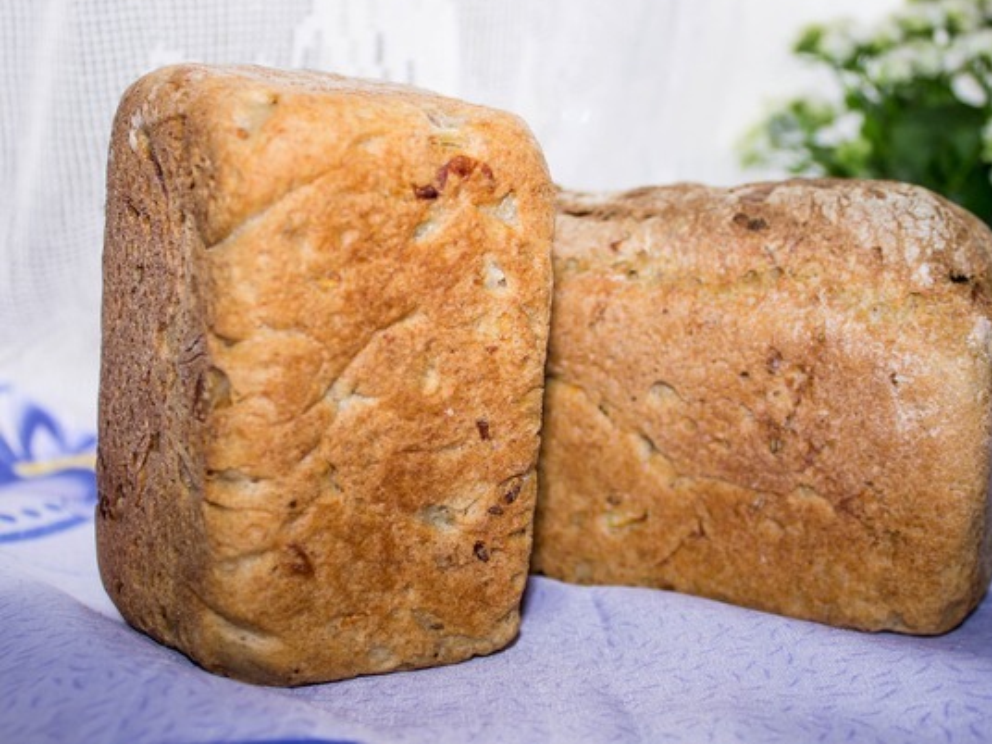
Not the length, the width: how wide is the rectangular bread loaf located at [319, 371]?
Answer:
5.1 in
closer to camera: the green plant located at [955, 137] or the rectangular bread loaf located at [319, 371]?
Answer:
the rectangular bread loaf
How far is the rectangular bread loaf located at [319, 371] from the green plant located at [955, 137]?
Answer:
12.9 in
